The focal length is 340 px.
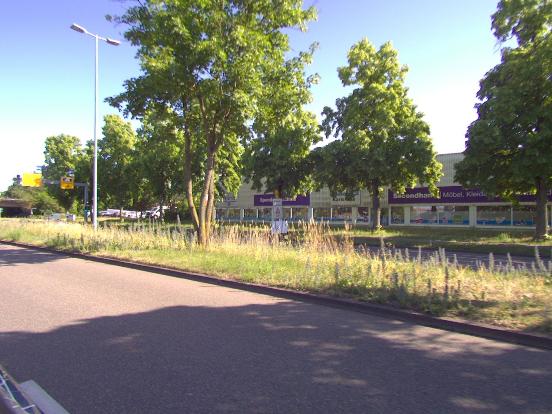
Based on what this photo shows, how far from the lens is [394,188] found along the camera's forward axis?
101 feet

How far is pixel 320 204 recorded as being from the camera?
40271 mm

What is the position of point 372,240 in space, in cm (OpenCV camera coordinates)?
(653, 219, 2324)

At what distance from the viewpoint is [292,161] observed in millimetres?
33994

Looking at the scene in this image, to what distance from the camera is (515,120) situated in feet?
65.9

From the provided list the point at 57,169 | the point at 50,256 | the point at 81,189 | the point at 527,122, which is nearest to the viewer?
the point at 50,256

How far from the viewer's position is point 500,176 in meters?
20.3

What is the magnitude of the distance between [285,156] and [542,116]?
17.1 m

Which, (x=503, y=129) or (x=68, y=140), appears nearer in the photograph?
(x=503, y=129)

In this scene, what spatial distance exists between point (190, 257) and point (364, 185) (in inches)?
962

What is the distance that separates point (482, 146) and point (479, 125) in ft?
3.89

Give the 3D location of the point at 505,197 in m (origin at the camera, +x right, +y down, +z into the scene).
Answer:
(17.05, -0.65, 25.74)

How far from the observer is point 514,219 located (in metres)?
28.7

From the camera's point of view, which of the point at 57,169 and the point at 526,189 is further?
the point at 57,169

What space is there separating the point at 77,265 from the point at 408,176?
968 inches

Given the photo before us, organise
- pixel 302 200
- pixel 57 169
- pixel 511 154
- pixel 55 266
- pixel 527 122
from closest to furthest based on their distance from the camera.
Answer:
pixel 55 266 → pixel 527 122 → pixel 511 154 → pixel 302 200 → pixel 57 169

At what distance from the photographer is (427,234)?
95.0 ft

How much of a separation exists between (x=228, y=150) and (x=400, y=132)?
64.9 ft

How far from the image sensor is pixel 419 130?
24287 millimetres

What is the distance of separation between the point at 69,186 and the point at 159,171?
47.1 feet

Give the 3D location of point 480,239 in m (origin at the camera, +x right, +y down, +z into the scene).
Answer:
(13.96, 2.15, 23.63)

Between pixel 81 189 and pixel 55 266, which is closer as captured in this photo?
pixel 55 266

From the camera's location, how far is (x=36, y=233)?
61.6 feet
